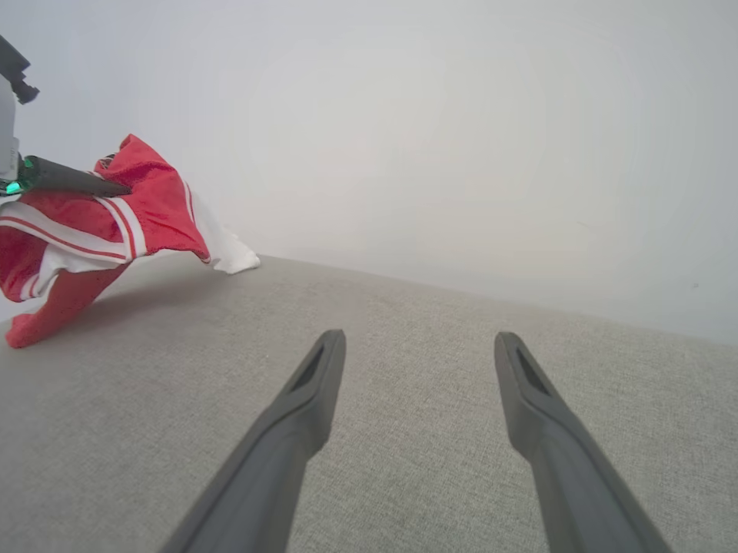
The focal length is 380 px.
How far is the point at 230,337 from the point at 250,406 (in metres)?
0.10

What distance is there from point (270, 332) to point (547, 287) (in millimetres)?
405

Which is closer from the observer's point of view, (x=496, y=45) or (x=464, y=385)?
(x=464, y=385)

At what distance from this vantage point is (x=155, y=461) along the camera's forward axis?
0.24 m

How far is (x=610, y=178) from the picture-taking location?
44.4 centimetres

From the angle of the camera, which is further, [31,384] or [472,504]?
[31,384]

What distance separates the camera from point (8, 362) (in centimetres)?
38.5

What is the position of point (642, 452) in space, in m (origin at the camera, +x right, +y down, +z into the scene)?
(0.153, 0.099, 0.195)

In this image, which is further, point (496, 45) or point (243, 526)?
point (496, 45)

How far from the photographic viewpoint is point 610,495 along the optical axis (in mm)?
58

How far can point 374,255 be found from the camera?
69.0 centimetres

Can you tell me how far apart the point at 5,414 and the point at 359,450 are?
0.947ft

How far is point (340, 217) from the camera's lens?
2.268ft

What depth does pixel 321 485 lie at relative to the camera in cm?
21.0

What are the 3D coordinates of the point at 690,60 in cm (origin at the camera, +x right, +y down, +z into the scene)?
(33.7, -22.9, 35.4)

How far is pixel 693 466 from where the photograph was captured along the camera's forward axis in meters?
0.18

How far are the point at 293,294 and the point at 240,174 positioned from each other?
41.2cm

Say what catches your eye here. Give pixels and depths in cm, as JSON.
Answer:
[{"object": "garment", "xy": [77, 226], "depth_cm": 35.9}]
